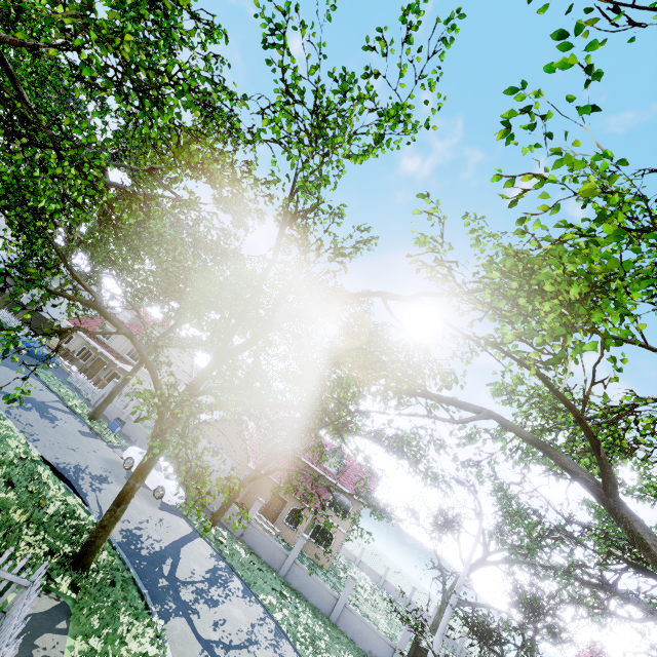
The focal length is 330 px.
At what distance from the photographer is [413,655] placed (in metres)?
14.6

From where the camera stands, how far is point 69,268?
833cm

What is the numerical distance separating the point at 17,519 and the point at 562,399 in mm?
13456

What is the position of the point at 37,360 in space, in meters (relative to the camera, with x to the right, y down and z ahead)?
(-24.81, 2.76, 28.00)

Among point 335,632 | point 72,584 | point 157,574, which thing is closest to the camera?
point 72,584

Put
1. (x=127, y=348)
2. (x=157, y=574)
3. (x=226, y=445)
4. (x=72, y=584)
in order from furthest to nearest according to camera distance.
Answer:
(x=127, y=348)
(x=226, y=445)
(x=157, y=574)
(x=72, y=584)

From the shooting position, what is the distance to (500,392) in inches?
317

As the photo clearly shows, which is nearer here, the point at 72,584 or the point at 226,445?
the point at 72,584

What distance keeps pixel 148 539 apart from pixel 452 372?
45.0ft

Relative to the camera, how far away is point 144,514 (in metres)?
15.2

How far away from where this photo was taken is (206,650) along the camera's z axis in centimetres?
977

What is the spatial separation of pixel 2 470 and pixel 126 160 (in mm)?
11563

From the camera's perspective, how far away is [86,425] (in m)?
21.6

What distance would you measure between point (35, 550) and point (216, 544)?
36.1ft

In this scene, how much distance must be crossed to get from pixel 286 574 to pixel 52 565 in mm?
15095

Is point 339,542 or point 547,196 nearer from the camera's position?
point 547,196

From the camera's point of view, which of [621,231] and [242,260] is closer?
[621,231]

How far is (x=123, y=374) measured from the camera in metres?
33.3

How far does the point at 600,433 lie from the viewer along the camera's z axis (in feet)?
24.2

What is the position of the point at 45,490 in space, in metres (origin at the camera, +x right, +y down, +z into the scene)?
(-10.04, 5.74, 11.66)

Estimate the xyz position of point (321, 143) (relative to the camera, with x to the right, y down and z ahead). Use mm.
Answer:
(-142, -3946, 6996)

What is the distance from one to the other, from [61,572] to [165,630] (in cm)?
344

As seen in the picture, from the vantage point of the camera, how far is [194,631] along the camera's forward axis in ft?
33.3
